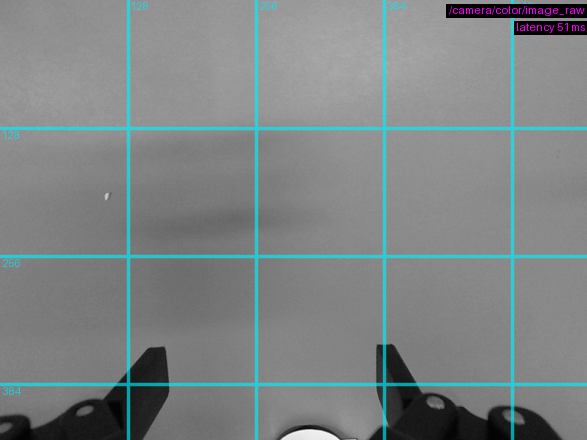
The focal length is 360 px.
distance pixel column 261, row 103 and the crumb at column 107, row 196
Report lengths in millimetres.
267 mm
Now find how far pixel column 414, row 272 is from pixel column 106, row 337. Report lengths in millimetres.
530 mm
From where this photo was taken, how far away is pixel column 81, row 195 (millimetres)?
522 mm
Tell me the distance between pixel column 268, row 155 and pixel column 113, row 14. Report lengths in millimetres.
260 mm
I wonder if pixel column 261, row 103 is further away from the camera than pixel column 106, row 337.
no
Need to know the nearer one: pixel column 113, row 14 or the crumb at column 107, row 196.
pixel column 113, row 14
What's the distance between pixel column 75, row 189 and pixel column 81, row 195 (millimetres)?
12 mm
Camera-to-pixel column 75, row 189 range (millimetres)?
519 mm
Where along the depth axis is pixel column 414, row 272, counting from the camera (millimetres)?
559 mm
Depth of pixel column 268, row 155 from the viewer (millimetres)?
499 mm
